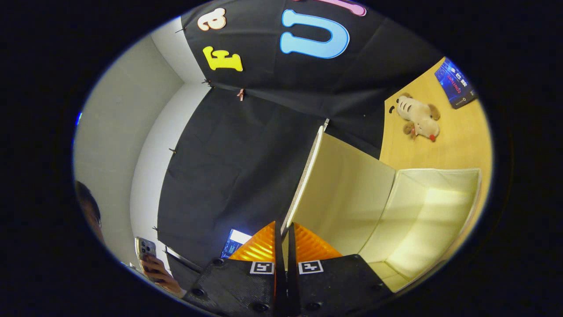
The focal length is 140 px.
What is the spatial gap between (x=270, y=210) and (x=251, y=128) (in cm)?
66.9

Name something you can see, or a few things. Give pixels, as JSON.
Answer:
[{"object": "storage box lid", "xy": [303, 185]}, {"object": "small plush toy", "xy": [418, 118]}, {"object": "phone", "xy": [144, 249]}, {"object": "dark blue flat packet", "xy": [455, 83]}]

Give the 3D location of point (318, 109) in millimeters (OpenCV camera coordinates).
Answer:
(231, -438, 932)

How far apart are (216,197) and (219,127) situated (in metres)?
0.62

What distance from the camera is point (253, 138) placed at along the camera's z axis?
38.97 inches

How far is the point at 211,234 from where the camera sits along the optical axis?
883 mm

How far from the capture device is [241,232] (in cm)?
79.2

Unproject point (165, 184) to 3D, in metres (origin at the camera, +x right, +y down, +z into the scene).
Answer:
(-1.125, 0.215, 0.984)

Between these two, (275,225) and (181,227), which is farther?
(181,227)

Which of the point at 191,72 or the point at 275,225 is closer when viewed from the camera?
the point at 275,225

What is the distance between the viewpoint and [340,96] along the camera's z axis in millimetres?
780

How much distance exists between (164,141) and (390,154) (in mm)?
2068

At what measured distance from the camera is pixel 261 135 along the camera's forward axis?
3.242 ft

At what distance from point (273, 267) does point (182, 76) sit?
259.9 cm

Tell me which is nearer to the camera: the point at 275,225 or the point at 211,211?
the point at 275,225

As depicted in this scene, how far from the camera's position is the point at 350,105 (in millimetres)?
796

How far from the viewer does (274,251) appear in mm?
86

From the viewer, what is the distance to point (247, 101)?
1.06 m
